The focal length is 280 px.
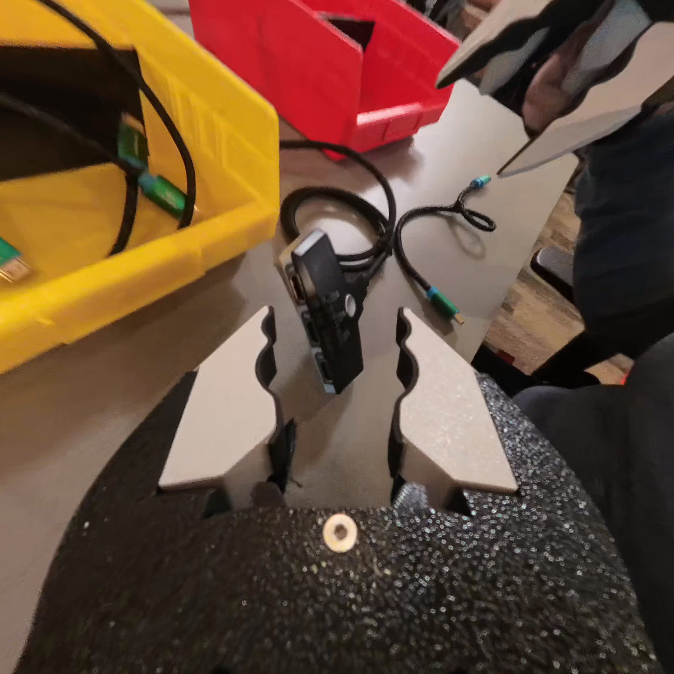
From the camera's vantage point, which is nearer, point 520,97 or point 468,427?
point 468,427

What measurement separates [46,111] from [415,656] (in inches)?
12.25

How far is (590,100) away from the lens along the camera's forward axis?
0.455 feet

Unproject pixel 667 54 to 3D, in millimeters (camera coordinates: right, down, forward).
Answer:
(158, -135, 135)

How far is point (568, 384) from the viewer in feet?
1.433

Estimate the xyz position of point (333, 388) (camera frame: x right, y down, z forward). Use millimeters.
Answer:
(-2, 32, 176)

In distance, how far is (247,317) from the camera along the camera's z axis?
0.679 ft

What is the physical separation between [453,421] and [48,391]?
0.201 meters

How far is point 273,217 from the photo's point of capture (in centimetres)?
19.7

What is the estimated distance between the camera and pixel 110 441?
149 millimetres

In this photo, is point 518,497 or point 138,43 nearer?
point 518,497

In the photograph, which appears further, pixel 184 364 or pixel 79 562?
pixel 184 364

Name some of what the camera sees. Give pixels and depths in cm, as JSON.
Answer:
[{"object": "black HDMI switch", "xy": [324, 310], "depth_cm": 15.6}, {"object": "yellow bin", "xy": [226, 120], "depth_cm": 17.9}, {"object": "green plug", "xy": [443, 306], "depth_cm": 25.3}, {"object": "red bin", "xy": [328, 73], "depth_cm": 27.1}]

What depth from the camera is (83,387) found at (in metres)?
0.157

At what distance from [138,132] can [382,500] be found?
0.997 feet

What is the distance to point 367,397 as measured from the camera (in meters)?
0.203

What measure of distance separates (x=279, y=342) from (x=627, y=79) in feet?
0.763

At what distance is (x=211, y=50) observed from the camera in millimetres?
358
